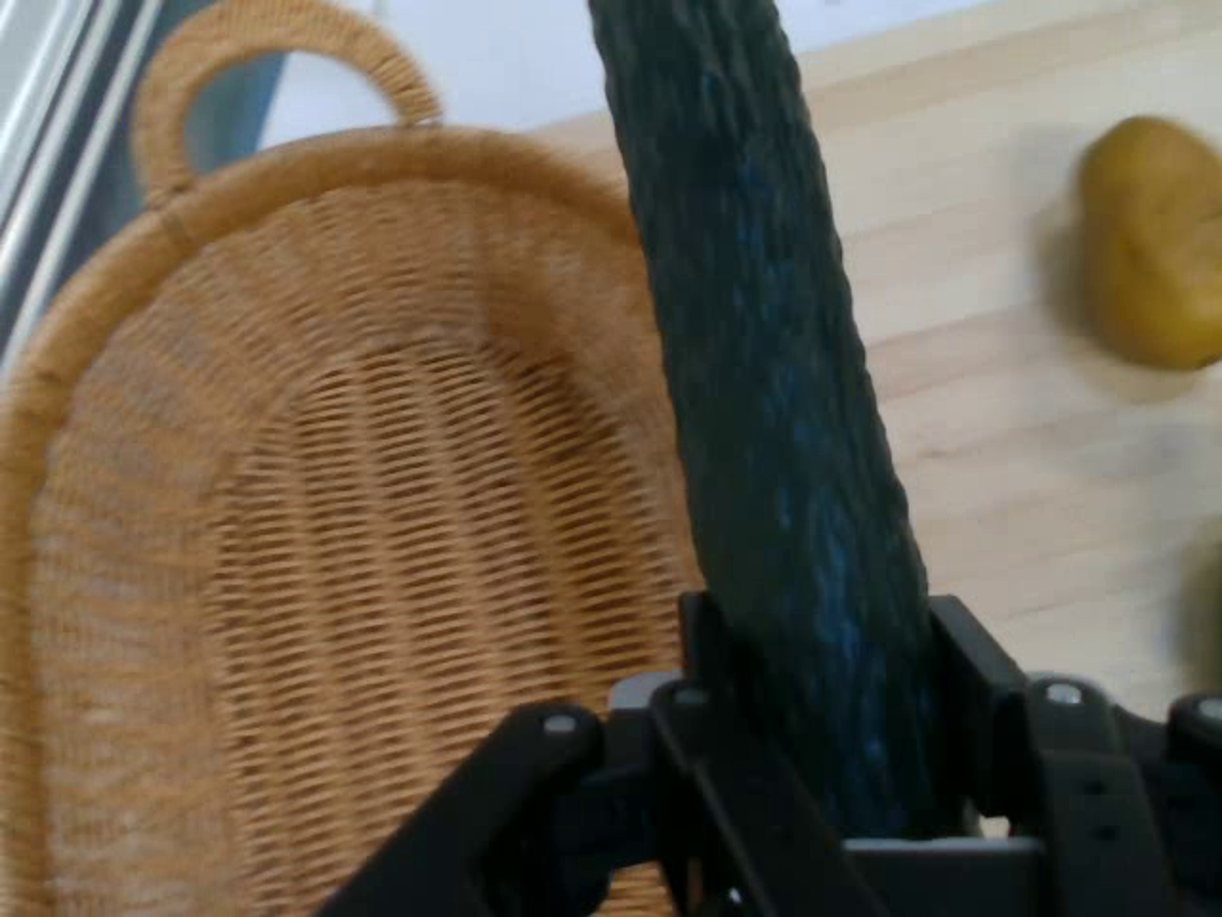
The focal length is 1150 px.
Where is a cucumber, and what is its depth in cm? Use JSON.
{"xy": [772, 402], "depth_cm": 16.4}
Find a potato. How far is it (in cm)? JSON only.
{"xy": [1154, 241], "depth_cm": 38.3}
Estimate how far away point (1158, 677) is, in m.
0.383
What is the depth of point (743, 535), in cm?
16.3
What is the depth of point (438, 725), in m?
0.396
